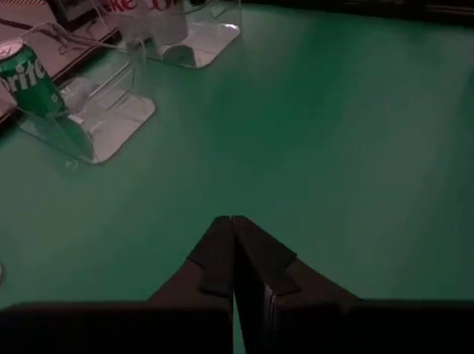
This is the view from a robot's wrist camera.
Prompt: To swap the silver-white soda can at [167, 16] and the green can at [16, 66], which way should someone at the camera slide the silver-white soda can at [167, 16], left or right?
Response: left

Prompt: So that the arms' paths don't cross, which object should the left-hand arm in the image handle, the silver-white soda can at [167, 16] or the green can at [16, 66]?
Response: the green can

